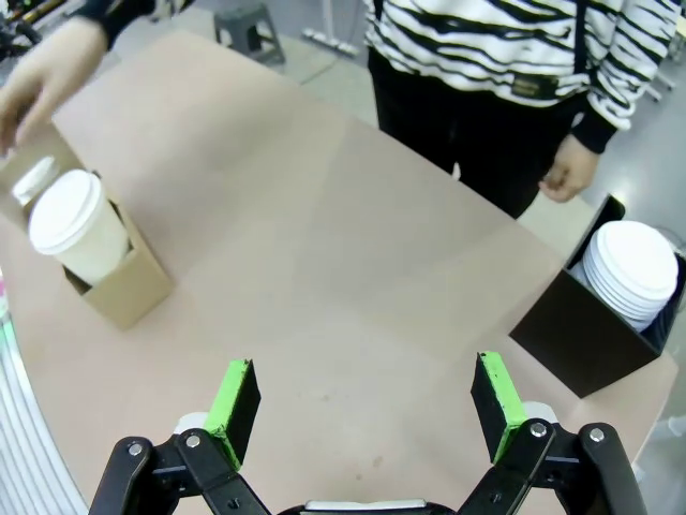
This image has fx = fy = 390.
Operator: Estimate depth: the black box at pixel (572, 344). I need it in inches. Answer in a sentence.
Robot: From where the picture was taken, the black box at pixel (572, 344) is about 11.8 inches away.
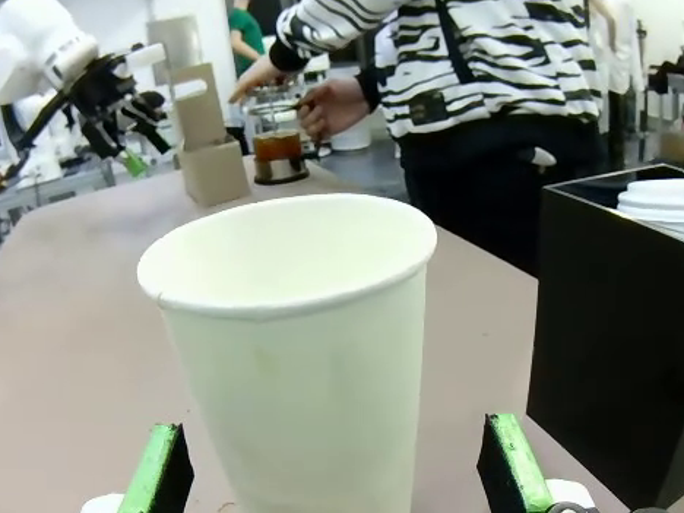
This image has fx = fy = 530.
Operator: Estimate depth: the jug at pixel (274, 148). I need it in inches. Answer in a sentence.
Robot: From where the picture was taken, the jug at pixel (274, 148) is about 35.3 inches away.
